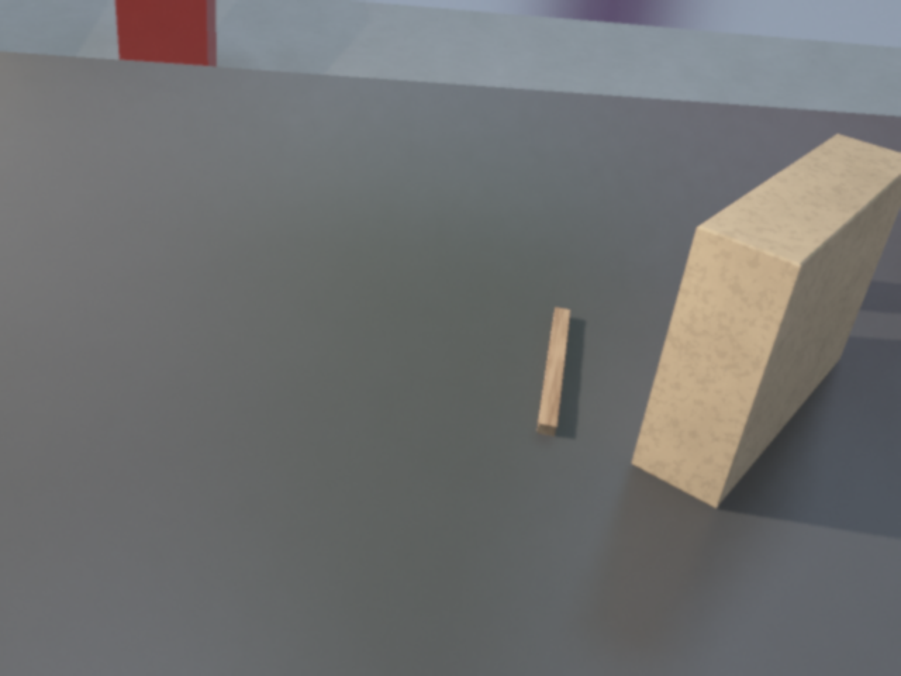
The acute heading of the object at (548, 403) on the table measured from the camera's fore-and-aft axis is 5°.
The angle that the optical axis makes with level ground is 32°.
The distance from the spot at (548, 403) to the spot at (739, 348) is 10.3 centimetres.
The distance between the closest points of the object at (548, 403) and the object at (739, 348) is 3.6 centimetres.
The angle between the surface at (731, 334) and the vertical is 0°.
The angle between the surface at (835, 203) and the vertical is 90°.
